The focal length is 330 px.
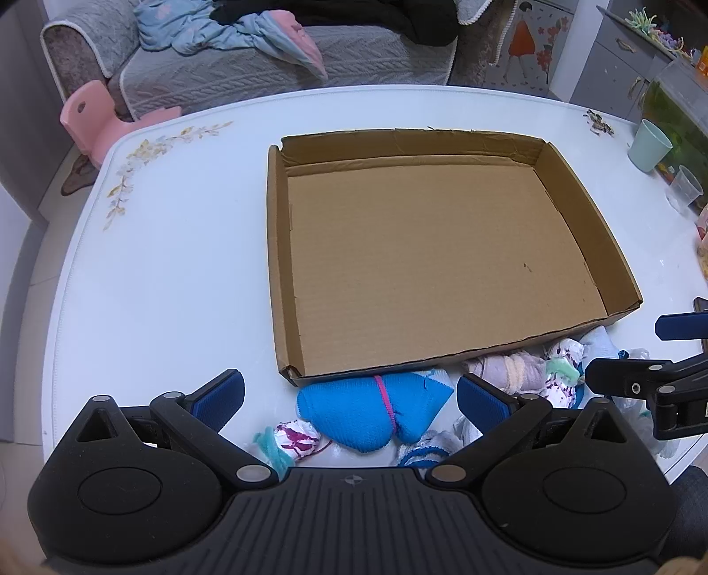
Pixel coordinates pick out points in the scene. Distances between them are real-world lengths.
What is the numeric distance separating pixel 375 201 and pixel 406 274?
0.276ft

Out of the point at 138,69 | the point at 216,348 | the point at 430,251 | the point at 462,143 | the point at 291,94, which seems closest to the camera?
the point at 216,348

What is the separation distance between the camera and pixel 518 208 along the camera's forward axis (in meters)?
0.316

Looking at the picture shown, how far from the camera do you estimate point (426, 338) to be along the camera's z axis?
0.819 ft

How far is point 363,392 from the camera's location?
0.623 ft

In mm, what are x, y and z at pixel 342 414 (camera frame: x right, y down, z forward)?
(-6, 66, 185)

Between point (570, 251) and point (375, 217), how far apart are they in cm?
20.9

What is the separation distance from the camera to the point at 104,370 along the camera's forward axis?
0.235 metres

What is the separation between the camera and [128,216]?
0.313 m

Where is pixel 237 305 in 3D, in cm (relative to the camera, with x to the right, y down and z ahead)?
(-9.7, 0.5, 26.7)

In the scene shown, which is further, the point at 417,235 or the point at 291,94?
the point at 291,94

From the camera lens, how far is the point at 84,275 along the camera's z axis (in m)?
0.278

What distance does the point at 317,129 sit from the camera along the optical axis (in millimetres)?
374

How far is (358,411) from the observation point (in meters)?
0.185

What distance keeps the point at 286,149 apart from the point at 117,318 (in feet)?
0.769

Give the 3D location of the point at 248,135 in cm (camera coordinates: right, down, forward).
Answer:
(-13.4, -20.9, 37.0)

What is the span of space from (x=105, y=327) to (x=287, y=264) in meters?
0.195

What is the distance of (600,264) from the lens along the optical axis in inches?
10.40

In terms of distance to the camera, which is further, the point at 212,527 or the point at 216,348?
the point at 216,348

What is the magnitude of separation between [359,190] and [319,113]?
0.546 feet

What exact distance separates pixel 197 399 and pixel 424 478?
0.075 meters

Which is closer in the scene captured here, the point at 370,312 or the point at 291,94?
the point at 370,312

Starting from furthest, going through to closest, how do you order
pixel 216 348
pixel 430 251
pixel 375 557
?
pixel 430 251
pixel 216 348
pixel 375 557
